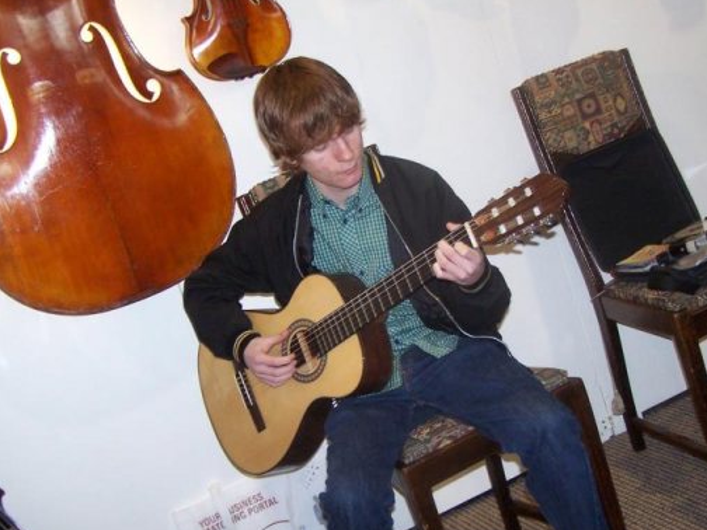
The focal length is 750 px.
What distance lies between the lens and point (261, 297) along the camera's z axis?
85.9 inches

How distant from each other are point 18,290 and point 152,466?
61cm

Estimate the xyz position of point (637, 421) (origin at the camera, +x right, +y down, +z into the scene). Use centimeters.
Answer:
(88, 48, 225)

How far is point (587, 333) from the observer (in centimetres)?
244

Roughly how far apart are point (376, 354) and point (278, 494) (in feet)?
2.52

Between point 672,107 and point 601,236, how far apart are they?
0.60 m

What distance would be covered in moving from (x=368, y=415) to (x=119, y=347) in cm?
80

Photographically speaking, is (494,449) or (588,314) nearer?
(494,449)

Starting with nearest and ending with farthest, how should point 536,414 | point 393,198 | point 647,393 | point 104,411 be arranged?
point 536,414
point 393,198
point 104,411
point 647,393

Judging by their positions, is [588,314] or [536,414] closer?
[536,414]

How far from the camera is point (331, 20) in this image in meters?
2.19

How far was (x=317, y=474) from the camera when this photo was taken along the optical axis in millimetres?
2200

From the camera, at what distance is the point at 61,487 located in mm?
2095

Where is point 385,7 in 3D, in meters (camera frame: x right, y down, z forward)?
(0.09, -0.75, 2.23)

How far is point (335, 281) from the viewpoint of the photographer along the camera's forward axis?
1.75 m

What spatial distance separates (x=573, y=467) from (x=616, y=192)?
1052mm

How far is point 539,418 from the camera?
1.50m

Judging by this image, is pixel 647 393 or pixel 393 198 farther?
pixel 647 393

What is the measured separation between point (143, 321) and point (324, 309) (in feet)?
2.09

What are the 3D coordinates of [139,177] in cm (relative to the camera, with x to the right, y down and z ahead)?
(-55, -22, 197)

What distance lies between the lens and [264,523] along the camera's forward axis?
7.15 feet

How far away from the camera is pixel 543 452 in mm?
1487

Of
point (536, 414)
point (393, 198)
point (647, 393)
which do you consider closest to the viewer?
point (536, 414)
